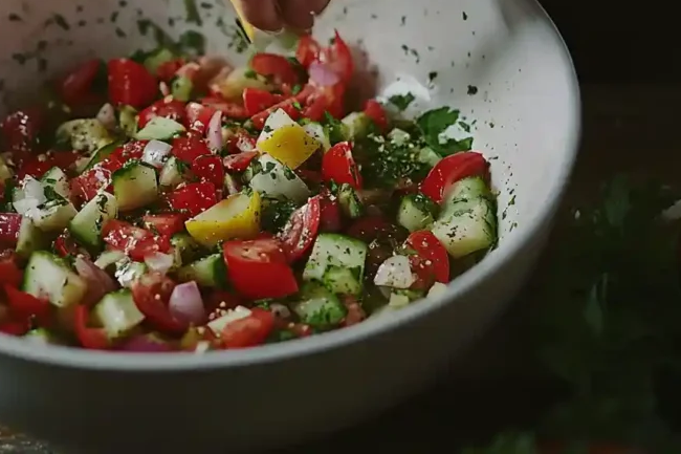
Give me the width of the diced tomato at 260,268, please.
2.8 cm.

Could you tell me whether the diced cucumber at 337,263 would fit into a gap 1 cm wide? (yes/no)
No.

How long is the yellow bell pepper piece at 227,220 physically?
3.4 cm.

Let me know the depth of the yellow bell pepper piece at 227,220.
83.7 cm.

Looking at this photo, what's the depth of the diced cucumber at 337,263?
82.1 cm.

